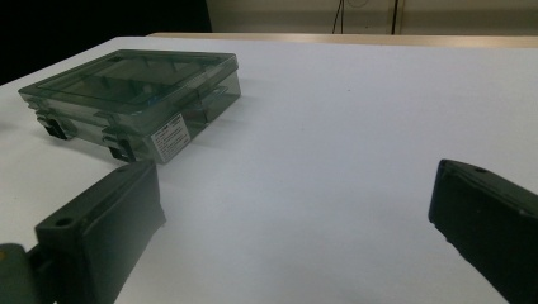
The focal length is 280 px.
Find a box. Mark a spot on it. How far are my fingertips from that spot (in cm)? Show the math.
Where the fingertips would meet: pixel (290, 167), depth: about 11.2 cm
Box: pixel (119, 91), depth: about 27.8 cm
Ahead = object depth - fingertip depth = 27.8 - 11.2 = 16.6 cm
Right of the fingertips: about -15.9 cm
Down from the fingertips: about -6.7 cm
Straight-line distance = sqrt(ahead^2 + right^2 + down^2) = sqrt(16.6^2 + (-15.9)^2 + (-6.7)^2) = 23.9 cm
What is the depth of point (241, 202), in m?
0.19
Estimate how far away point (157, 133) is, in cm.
21.8
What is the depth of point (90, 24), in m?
0.91
